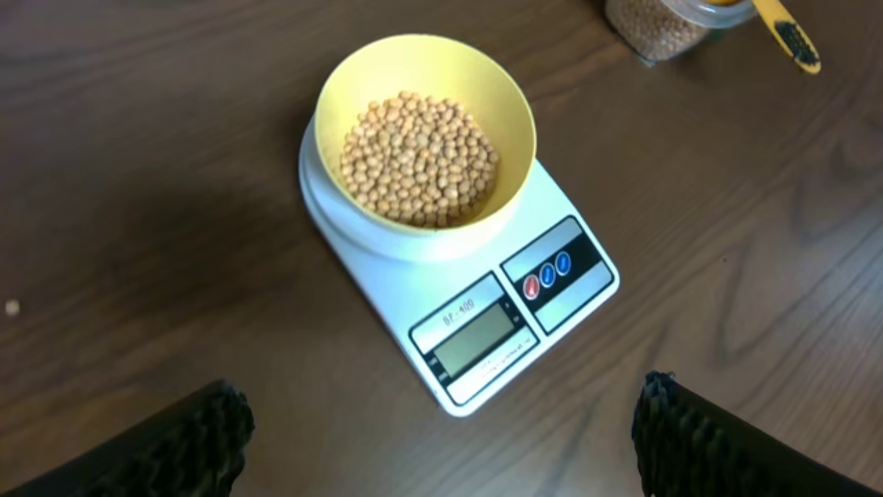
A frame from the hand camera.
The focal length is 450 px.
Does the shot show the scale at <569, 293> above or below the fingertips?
above
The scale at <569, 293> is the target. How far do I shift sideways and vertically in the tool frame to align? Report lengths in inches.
3.3 inches to the right, then 3.3 inches down
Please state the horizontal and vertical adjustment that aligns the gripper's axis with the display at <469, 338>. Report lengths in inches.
0.6 inches to the right, then 3.8 inches down
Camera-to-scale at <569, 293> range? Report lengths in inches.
11.7 inches
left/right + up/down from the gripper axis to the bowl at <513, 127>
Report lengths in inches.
1.6 inches to the right, then 0.8 inches up
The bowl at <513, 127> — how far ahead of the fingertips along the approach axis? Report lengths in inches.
7.8 inches
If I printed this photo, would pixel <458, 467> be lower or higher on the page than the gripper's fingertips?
lower
